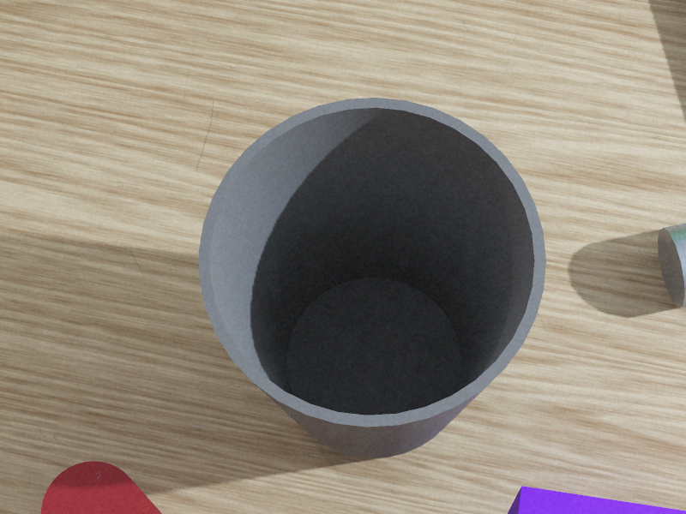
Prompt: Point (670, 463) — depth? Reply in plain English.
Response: The camera is 481 millimetres from point (670, 463).

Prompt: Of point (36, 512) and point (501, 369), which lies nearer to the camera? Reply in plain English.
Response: Point (501, 369) is nearer.

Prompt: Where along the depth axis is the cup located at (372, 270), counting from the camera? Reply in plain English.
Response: The depth is 494 millimetres.

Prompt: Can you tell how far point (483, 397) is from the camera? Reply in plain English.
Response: 489 millimetres or so.

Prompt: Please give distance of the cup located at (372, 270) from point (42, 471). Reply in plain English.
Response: Roughly 126 millimetres.

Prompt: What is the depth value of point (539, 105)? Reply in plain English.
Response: 522 millimetres, roughly.

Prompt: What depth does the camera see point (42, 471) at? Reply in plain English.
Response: Its depth is about 485 millimetres.

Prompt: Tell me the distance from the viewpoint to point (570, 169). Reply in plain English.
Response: About 514 millimetres from the camera.

